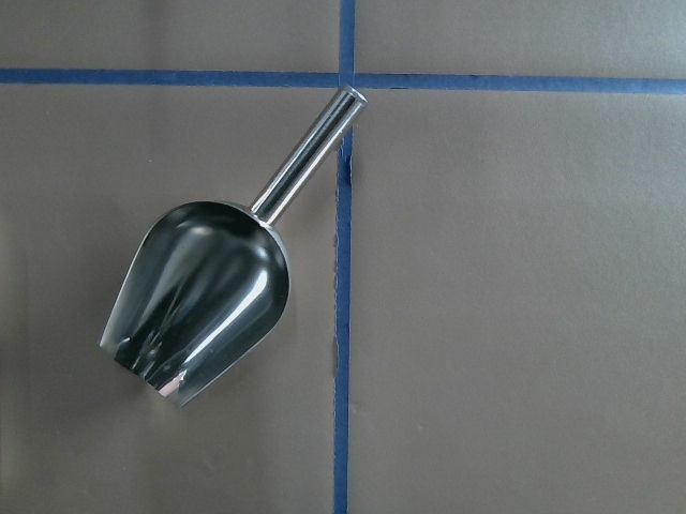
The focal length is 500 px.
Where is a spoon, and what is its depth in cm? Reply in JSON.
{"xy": [206, 288], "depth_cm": 31.4}
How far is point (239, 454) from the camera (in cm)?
35.3
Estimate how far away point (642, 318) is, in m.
0.353
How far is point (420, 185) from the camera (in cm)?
34.4
